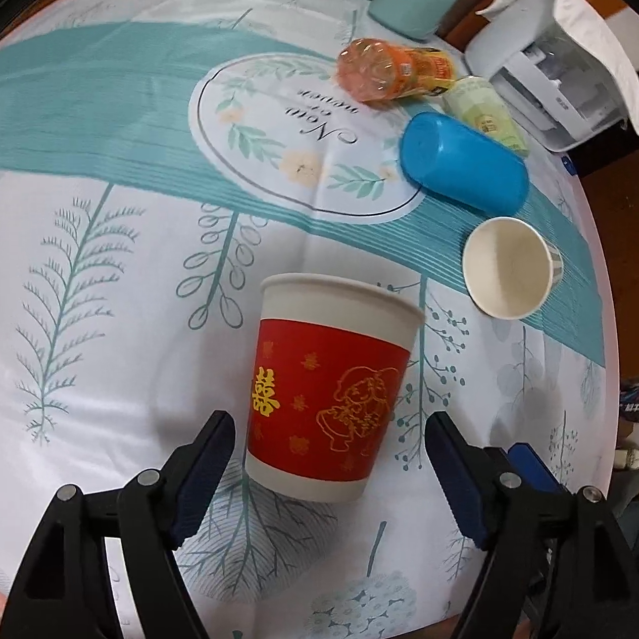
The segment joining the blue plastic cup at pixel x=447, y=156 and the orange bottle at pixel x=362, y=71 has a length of 0.11 meters.
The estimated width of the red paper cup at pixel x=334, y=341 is 0.05 meters.
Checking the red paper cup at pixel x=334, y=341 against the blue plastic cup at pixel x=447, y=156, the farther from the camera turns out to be the blue plastic cup.
